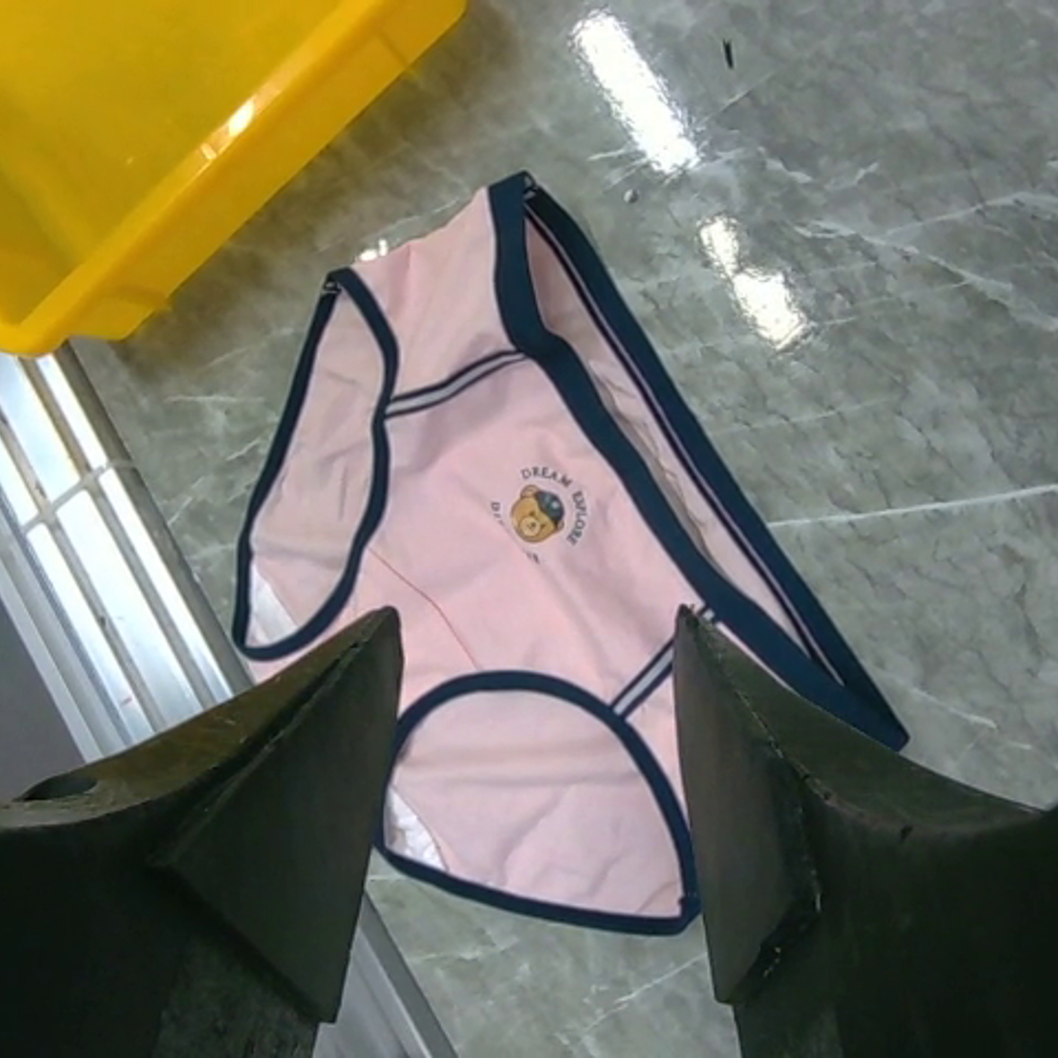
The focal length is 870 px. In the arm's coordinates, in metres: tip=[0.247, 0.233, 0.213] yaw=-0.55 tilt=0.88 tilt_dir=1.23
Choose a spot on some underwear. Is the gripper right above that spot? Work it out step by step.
Underwear: at (490, 468)
Going straight down, the gripper lands at: (675, 563)
Error right in the picture ≈ -0.076 m
Error up in the picture ≈ 0.038 m
Picture right, in the arm's axes = (cos(yaw), sin(yaw)) = (cos(-0.55), sin(-0.55)) = (0.853, -0.523)
Picture up, in the arm's axes = (-sin(yaw), cos(yaw)) = (0.523, 0.853)
Move = error right · picture right + error up · picture up = -0.076 · (0.853, -0.523) + 0.038 · (0.523, 0.853) = (-0.045, 0.072) m
New position = tip + move = (0.247, 0.233) + (-0.045, 0.072) = (0.202, 0.305) m
Length of the move = √((-0.045)² + 0.072²) = 0.085 m
Lined up (within 0.02 m)? 0.085 ≥ 0.02, so no
